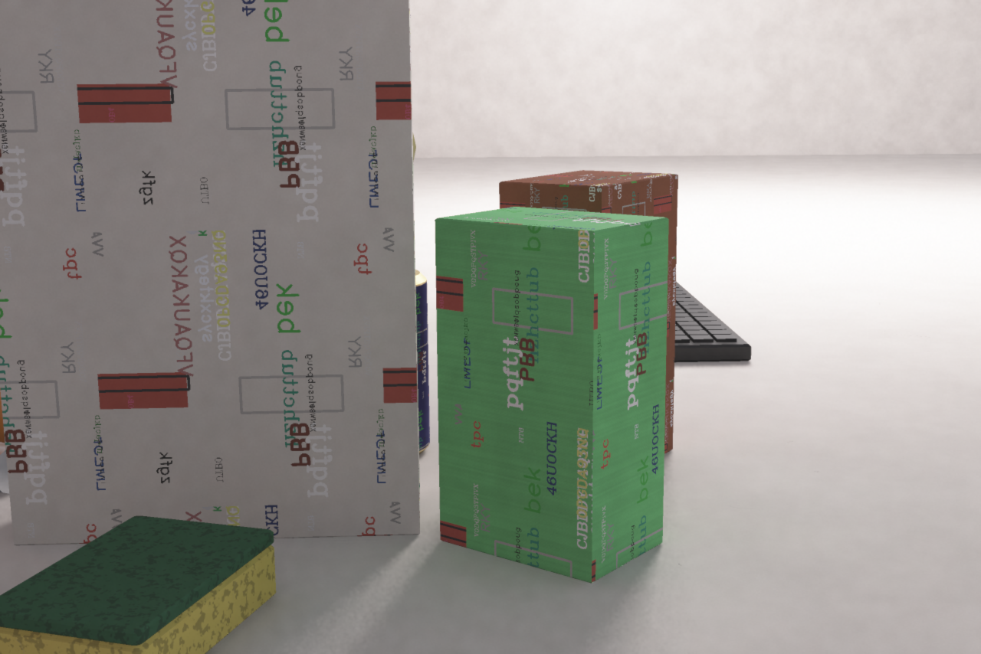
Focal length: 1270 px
the box @ [552, 385] or the spot at pixel [617, 183] nearer to camera The box @ [552, 385]
Roughly how much farther back than the spot at pixel [535, 622] is the spot at pixel [342, 501]? Round it. 4 inches
Which one is less deep in the scene, the spot at pixel [517, 57] or the spot at pixel [33, 648]? The spot at pixel [33, 648]
between the spot at pixel [889, 321] and the spot at pixel [201, 540] which is further from camera The spot at pixel [889, 321]
Work out how far the box @ [552, 385] is from the spot at pixel [517, 57]. Round it. 115 inches
